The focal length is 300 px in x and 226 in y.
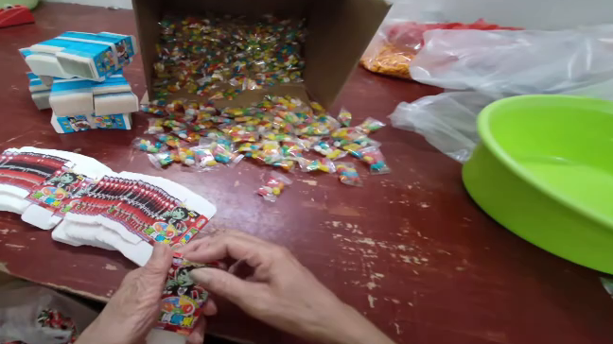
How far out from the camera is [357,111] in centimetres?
71.4

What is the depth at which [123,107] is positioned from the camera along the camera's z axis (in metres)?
0.422

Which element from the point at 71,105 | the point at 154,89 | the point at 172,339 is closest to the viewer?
the point at 172,339

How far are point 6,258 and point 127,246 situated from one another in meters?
0.158

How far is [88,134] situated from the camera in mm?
455

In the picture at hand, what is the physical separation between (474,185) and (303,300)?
0.399 m

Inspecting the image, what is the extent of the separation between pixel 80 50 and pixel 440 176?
2.092 ft

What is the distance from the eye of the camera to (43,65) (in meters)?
0.345

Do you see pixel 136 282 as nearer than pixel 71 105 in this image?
Yes

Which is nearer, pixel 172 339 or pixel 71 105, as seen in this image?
pixel 172 339

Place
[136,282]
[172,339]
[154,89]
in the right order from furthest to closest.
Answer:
[154,89] > [172,339] > [136,282]

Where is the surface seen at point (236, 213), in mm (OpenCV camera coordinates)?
(-98, 79, 419)

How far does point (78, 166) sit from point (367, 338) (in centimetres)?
41.8

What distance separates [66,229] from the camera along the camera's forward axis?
11.97 inches

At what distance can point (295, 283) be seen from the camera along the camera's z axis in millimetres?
247

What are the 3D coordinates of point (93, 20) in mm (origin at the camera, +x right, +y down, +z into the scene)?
(-712, -698, 810)

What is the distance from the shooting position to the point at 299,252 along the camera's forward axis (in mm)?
406

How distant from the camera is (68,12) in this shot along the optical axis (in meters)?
0.860

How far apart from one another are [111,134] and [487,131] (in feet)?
1.881

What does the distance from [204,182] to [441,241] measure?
0.333m

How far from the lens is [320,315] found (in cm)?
23.8

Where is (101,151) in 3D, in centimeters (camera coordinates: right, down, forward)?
(-34.4, -4.3, 43.4)
